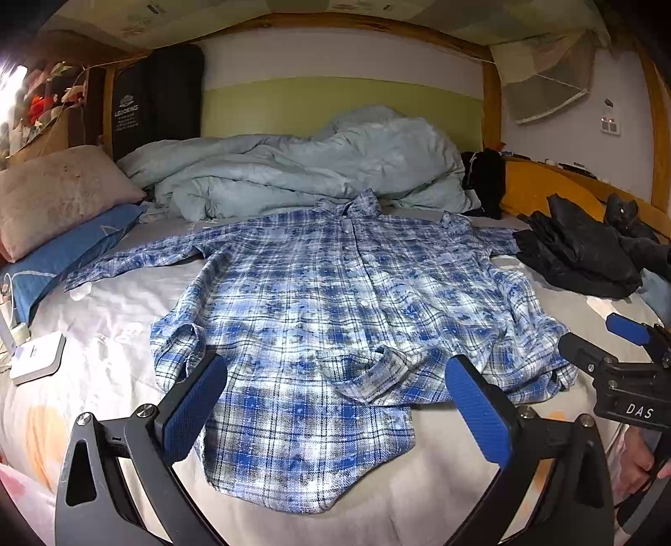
Of point (495, 466) and point (409, 206), the lower depth value goes to point (495, 466).
The camera sees point (394, 247) at a depth of 20.4 inches.
Straight-line distance, point (495, 466) to point (319, 102): 48.5 inches.
From the lens, point (477, 366) is about 7.9 inches away.
